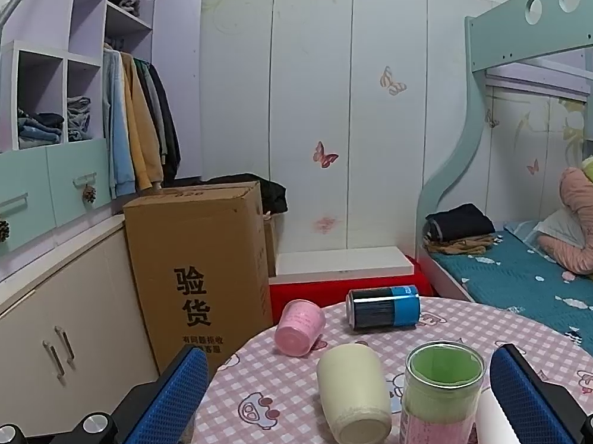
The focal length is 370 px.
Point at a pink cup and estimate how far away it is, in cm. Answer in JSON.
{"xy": [298, 326], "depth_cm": 50.6}
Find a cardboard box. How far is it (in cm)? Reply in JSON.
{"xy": [199, 272], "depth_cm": 112.7}
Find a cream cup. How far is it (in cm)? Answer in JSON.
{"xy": [353, 403], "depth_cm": 33.5}
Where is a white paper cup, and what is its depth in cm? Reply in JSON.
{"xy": [499, 442], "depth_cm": 28.5}
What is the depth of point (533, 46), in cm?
115.1
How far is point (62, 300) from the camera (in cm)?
69.3
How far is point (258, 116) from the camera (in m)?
1.679
